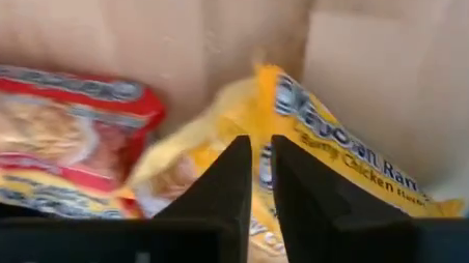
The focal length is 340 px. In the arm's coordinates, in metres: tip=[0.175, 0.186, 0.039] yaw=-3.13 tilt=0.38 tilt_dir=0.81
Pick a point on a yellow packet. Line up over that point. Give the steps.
Yellow packet: pixel (348, 168)
Spot straight below the gripper: (273, 116)
Error right in the picture ≈ 0.030 m
Error up in the picture ≈ -0.020 m
Picture right, in the arm's axes = (cos(yaw), sin(yaw)) = (cos(-3.13), sin(-3.13)) = (-1.000, -0.012)
Picture up, in the arm's axes = (-sin(yaw), cos(yaw)) = (0.012, -1.000)
Move = error right × picture right + error up × picture up = 0.030 × (-1.000, -0.012) + (-0.020) × (0.012, -1.000) = (-0.030, 0.020) m
Goal = tip + move = (0.175, 0.186) + (-0.030, 0.020) = (0.145, 0.206) m
Distance to move = √((-0.030)² + 0.020²) = 0.036 m
Lined up already (within 0.02 m)? 0.036 ≥ 0.02, so no
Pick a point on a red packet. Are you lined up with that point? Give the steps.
Red packet: pixel (27, 124)
Spot straight below the gripper: (273, 116)
Error right in the picture ≈ -0.126 m
Error up in the picture ≈ -0.037 m
Picture right, in the arm's axes = (cos(yaw), sin(yaw)) = (cos(-3.13), sin(-3.13)) = (-1.000, -0.012)
Picture up, in the arm's axes = (-sin(yaw), cos(yaw)) = (0.012, -1.000)
Move = error right × picture right + error up × picture up = -0.126 × (-1.000, -0.012) + (-0.037) × (0.012, -1.000) = (0.126, 0.039) m
Goal = tip + move = (0.175, 0.186) + (0.126, 0.039) = (0.301, 0.225) m
Distance to move = √(0.126² + 0.039²) = 0.132 m
Lined up (within 0.02 m)? 0.132 ≥ 0.02, so no
